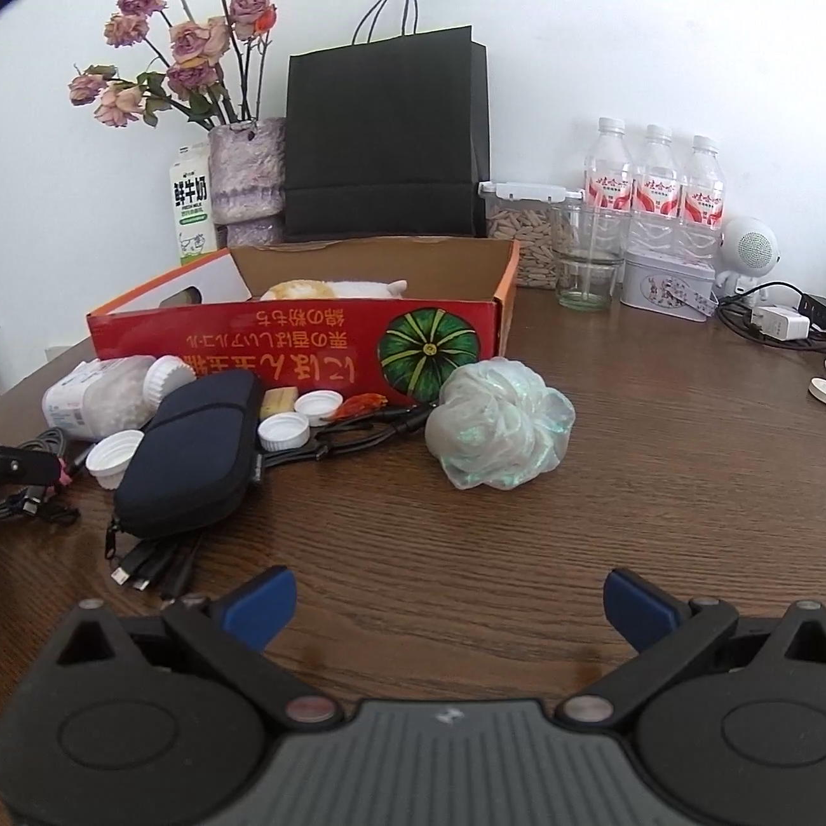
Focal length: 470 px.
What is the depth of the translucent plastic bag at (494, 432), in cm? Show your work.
Actual size ≈ 6.6 cm
Edge pixels: (456, 486), (537, 374)
Apparent size = √((537 - 456)² + (486 - 374)²) = 138 px
Depth = focal length × actual size / apparent size = 470 × 6.6 / 138 = 22.5 cm
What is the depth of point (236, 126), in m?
0.465
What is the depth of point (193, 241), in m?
0.605
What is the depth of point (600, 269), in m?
0.444
